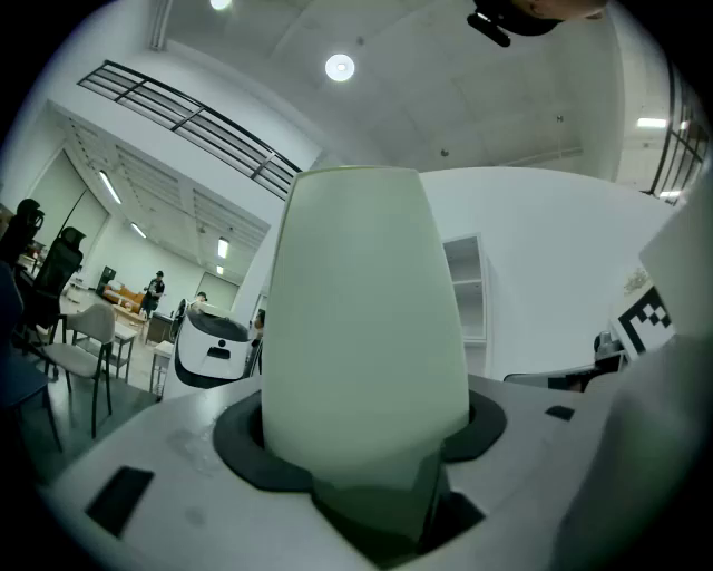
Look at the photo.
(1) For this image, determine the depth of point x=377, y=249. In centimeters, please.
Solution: Around 7.9 centimeters.
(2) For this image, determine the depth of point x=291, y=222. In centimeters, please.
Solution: Around 8.6 centimeters.
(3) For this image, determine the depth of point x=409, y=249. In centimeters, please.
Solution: Around 7.9 centimeters.
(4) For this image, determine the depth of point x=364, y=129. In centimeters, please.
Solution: Around 303.1 centimeters.
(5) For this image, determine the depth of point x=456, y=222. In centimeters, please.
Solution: Around 126.7 centimeters.
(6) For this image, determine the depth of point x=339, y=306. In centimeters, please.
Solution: Around 6.9 centimeters.
